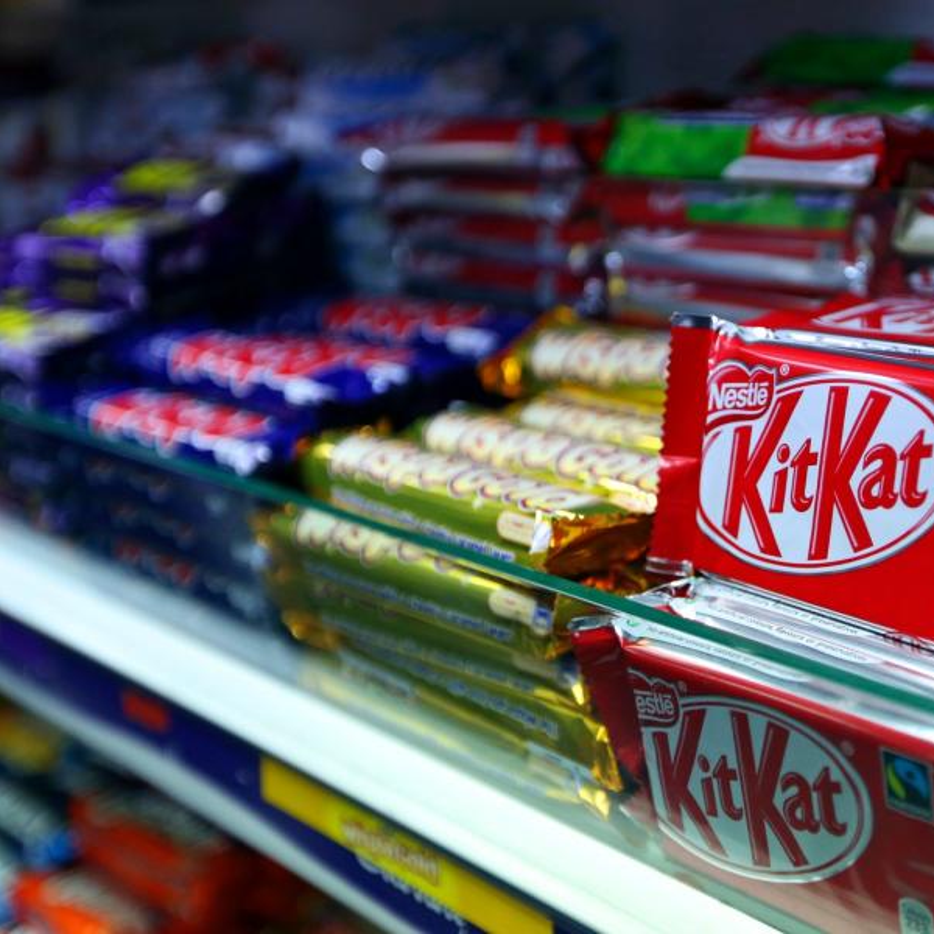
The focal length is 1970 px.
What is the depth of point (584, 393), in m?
0.533
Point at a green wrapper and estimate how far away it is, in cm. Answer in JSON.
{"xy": [474, 505], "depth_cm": 45.3}
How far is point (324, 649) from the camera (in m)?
0.495
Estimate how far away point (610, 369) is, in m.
0.523
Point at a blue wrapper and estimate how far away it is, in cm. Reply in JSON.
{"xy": [284, 368], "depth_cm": 56.2}
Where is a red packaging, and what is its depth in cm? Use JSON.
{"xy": [863, 469], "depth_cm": 38.6}
